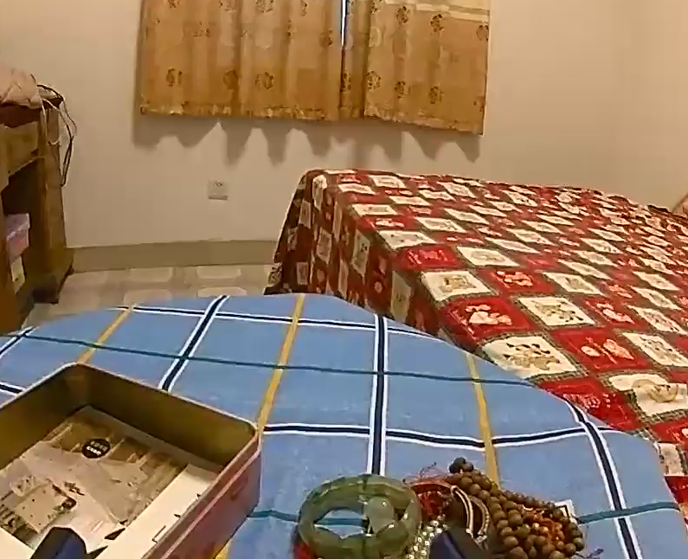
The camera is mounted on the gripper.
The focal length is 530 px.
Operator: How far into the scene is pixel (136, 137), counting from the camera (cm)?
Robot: 208.0 centimetres
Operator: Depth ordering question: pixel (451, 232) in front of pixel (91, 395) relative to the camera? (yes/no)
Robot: No
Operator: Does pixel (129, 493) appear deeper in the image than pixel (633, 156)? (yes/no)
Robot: No
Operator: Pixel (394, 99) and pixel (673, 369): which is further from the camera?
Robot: Pixel (394, 99)
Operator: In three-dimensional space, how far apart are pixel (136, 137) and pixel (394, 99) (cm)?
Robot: 109.4 centimetres
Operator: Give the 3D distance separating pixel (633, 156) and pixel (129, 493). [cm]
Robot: 311.8 centimetres
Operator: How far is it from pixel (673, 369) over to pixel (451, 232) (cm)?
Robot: 48.3 centimetres
